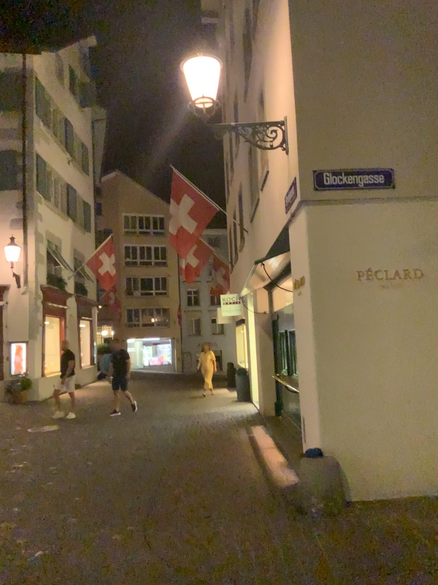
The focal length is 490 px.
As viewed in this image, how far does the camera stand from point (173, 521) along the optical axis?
14.1 feet

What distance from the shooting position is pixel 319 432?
4.97 m

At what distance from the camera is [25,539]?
4023mm

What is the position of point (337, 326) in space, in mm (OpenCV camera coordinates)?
(1202, 408, 4895)

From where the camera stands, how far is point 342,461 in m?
4.92

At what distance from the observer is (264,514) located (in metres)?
4.31

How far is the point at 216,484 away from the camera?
497cm

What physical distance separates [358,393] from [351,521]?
1.18m

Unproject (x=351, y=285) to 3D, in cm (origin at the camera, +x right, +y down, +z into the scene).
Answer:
(135, 0, 492)

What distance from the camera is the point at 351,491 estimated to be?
493cm

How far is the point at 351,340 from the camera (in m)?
4.85

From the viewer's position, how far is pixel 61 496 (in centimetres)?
483

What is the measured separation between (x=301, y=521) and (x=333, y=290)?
2.17 metres

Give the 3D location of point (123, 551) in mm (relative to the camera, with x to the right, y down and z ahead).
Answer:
(-758, 2110, 3891)
